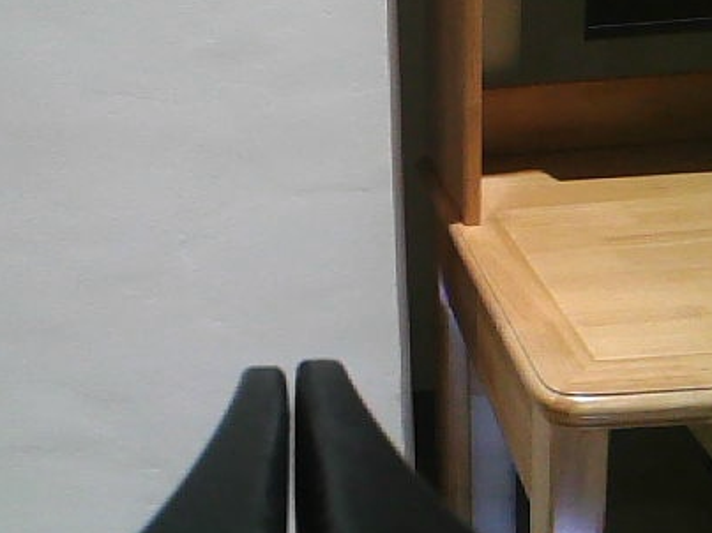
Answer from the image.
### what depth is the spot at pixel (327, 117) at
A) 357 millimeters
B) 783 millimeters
B

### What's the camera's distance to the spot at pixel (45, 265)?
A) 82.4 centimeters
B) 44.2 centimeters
A

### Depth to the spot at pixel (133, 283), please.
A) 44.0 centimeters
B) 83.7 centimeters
B

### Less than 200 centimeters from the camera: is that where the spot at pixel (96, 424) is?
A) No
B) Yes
B

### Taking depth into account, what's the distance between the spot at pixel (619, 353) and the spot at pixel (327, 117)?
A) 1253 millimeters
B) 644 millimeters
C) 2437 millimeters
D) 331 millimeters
D

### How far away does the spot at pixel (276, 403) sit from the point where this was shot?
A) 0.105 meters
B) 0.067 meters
A

